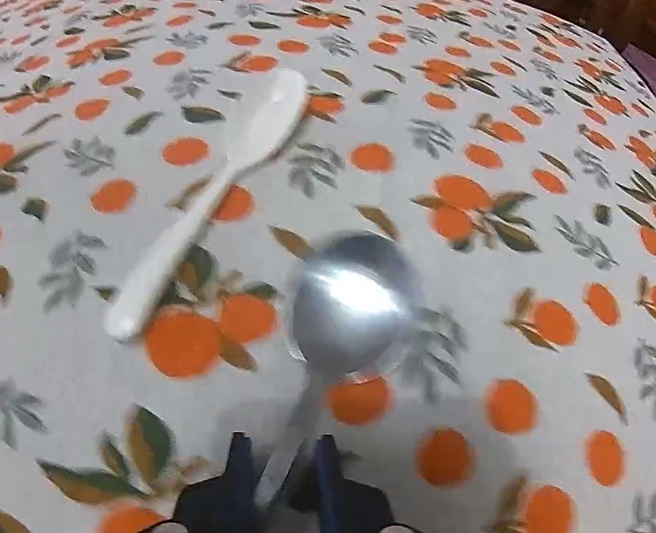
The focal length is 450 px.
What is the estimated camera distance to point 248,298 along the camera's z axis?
15.4cm

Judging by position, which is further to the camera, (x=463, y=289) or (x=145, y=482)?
(x=463, y=289)

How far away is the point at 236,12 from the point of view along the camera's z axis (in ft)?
1.049

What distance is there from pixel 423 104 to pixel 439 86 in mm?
32

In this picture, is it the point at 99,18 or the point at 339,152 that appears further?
the point at 99,18

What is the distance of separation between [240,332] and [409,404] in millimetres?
60

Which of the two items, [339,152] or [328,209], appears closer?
[328,209]

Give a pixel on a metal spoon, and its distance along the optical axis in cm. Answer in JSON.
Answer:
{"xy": [351, 309], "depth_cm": 13.0}

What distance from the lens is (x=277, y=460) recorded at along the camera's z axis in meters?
0.121

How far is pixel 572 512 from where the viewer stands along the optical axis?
4.64 inches

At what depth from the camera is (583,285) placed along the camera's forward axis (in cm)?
17.8

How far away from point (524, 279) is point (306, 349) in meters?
0.101

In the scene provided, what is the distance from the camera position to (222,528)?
7.4 cm

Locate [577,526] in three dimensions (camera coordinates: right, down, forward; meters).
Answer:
(0.088, 0.082, 0.114)

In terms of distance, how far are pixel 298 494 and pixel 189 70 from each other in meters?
0.246

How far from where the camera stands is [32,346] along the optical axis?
133mm

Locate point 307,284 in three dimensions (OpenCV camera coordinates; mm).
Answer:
(-6, 5, 132)

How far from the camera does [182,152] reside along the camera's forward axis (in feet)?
0.656

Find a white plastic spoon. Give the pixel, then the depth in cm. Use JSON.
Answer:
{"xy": [228, 170], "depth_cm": 19.0}
